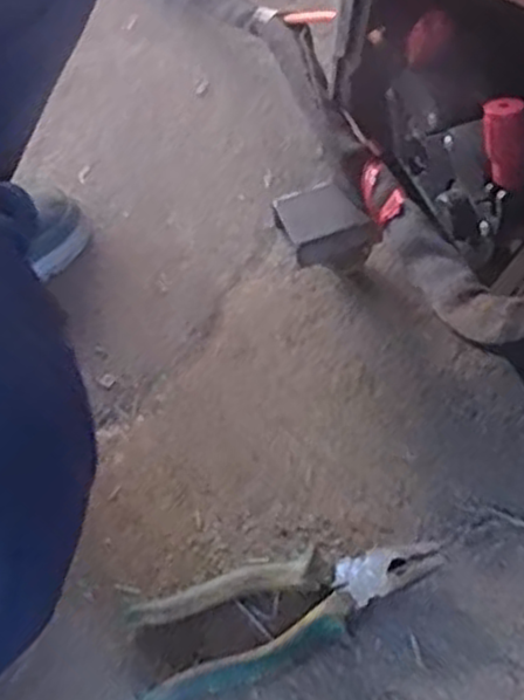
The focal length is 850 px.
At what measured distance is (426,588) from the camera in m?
0.58

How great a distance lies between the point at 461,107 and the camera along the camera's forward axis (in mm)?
513

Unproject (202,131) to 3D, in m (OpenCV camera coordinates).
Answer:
(-0.059, -0.219, 0.832)

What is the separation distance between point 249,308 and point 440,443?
190mm

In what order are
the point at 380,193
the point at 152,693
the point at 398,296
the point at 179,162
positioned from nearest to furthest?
the point at 152,693 → the point at 380,193 → the point at 398,296 → the point at 179,162

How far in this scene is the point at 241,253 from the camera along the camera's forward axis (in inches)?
28.96

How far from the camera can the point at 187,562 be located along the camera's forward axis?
594 millimetres

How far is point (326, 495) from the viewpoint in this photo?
61.3 cm

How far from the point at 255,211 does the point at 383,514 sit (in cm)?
29.9

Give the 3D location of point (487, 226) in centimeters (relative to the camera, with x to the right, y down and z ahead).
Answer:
(13.8, -7.5, 50.4)

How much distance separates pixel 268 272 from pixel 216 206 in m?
0.10

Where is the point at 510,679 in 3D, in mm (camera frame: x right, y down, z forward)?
(154, 199, 546)

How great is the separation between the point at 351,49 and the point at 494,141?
0.16 metres

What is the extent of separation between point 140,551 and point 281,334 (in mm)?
194

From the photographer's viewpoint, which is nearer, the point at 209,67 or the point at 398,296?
the point at 398,296

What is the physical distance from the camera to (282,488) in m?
0.62

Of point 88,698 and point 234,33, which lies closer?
point 88,698

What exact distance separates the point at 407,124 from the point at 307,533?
289 mm

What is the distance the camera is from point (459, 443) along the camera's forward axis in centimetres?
62.8

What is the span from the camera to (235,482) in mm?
626

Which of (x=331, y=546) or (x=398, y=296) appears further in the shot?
(x=398, y=296)

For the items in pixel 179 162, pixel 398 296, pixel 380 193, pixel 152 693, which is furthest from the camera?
pixel 179 162

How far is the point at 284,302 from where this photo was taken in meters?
0.70
